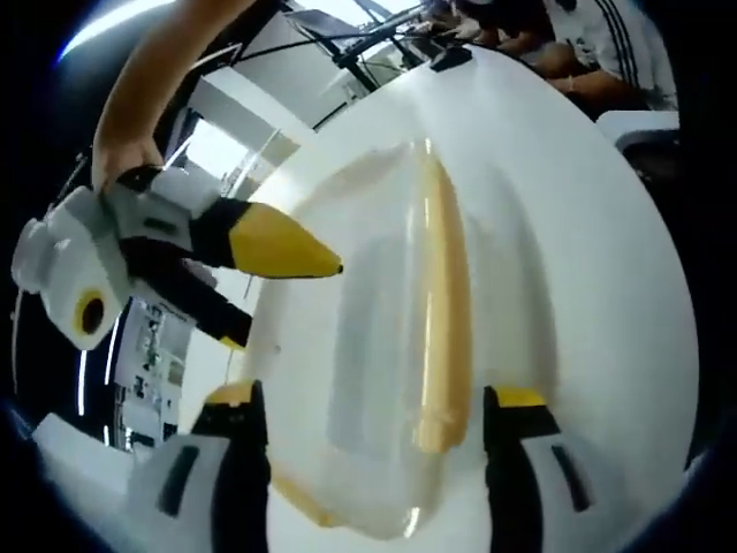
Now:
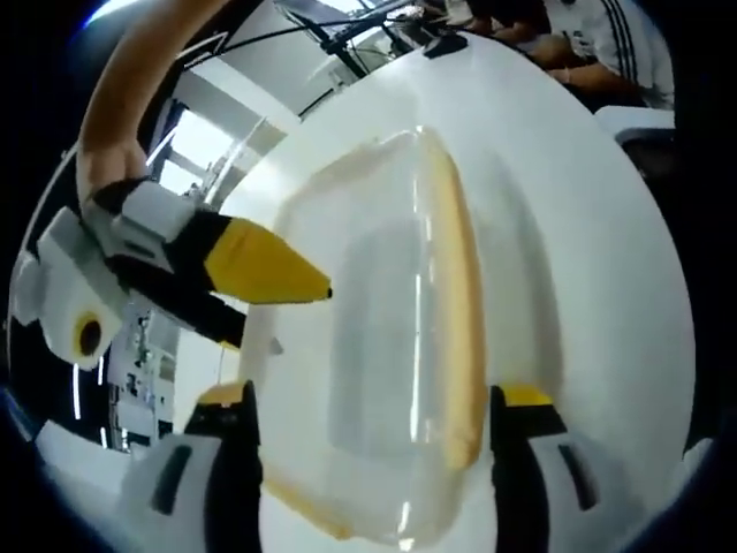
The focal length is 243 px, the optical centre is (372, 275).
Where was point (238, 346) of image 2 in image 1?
[244, 345]
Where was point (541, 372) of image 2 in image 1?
[536, 375]
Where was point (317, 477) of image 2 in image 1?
[313, 477]
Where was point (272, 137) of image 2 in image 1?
[286, 149]
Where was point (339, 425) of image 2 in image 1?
[337, 426]
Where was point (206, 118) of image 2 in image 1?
[221, 128]
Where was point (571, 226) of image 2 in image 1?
[568, 230]
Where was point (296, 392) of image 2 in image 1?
[298, 393]
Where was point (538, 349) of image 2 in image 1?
[533, 352]
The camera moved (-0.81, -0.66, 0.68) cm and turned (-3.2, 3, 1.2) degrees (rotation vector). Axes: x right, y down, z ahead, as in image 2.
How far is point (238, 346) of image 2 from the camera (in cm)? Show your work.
Match in image 1: (244, 345)
Lens distortion: too large to triangulate
Depth by eye ≈ 15.7 cm
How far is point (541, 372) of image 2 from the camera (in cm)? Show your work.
Match in image 1: (536, 375)
Lens distortion: too large to triangulate
Depth by eye ≈ 9.9 cm
